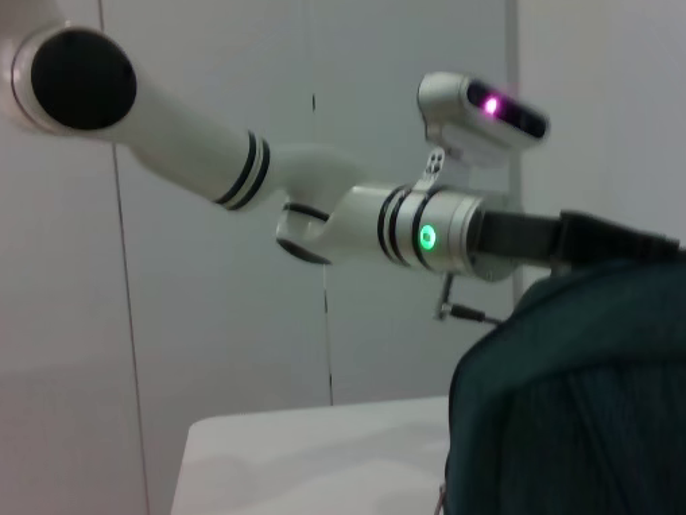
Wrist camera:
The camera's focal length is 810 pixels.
Estimate depth: the bag at 620,430. [cm] Number only.
26.6
which one closer to camera, pixel 541,432 or pixel 232,417?
pixel 541,432
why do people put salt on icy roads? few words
It lowers water's freezing point
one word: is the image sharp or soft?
Soft
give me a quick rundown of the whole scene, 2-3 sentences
A white robot arm with black bands reaches in from the left, with a camera mounted near its wrist and a glowing green ring light. Its black end tool extends behind a dark teal bag at the lower right. A white surface sits below the arm, and the background is plain pale wall panels.
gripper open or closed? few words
Can't tell, fingertips are hidden
Range to pixel 523,361 (cm)? Number only.
28.6
